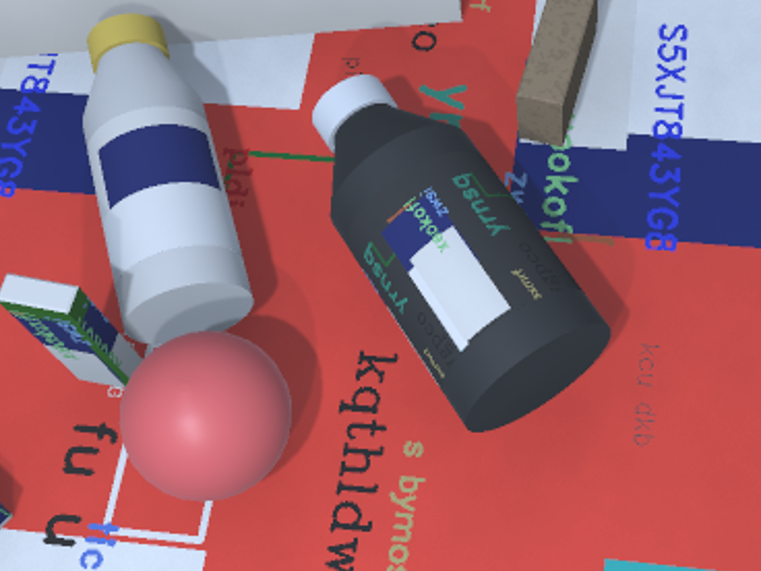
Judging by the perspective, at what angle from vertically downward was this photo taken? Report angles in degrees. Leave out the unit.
25
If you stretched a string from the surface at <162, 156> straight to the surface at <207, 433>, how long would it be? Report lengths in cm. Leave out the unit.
10.9
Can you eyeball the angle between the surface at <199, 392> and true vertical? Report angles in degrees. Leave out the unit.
80
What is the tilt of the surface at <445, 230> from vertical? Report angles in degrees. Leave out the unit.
85
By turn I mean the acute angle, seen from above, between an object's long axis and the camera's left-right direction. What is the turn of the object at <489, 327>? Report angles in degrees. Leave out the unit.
60
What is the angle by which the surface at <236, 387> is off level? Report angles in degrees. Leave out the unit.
34
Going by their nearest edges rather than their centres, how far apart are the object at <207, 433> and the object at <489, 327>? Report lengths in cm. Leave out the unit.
4.3
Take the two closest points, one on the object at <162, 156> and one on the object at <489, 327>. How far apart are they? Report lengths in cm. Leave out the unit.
3.5
